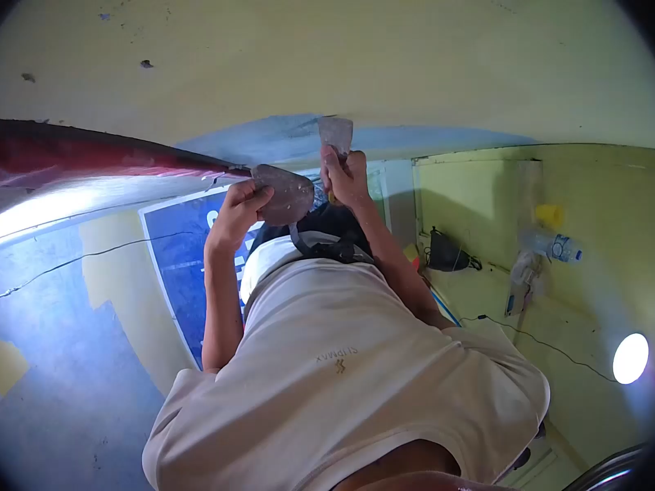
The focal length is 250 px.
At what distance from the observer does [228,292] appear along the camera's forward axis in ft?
1.205

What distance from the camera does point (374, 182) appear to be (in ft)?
6.330

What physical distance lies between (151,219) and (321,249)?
84.20 inches

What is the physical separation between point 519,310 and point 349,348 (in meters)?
1.157

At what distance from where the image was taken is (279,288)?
1.199 ft

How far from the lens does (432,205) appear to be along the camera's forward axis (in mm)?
1792

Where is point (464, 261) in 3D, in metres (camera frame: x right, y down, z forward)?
(0.843, 0.098, 1.385)

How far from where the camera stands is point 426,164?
5.835 ft

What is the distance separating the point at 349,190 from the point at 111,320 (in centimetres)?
187.7

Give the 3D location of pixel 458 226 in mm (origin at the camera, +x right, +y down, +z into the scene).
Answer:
(842, -118, 1451)

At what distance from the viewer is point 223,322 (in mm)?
365

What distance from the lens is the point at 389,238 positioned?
1.400 ft

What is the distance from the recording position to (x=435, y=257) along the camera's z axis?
67.09 inches

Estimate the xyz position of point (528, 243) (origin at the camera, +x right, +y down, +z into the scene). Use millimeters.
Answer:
(840, -4, 802)

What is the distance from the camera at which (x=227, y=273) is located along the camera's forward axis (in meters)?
0.358
